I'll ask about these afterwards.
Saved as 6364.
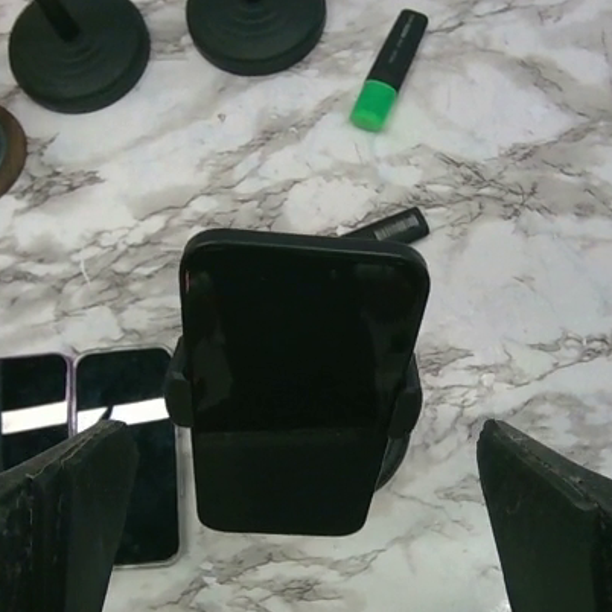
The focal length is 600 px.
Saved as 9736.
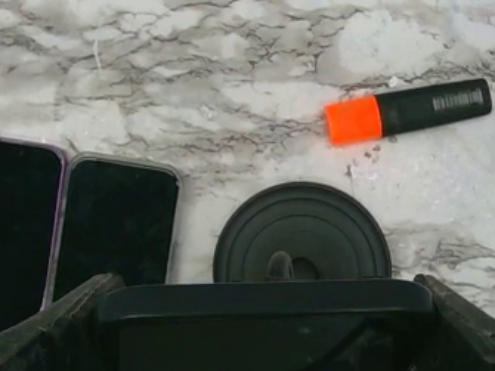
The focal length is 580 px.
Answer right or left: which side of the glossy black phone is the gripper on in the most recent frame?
right
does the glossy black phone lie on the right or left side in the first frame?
left
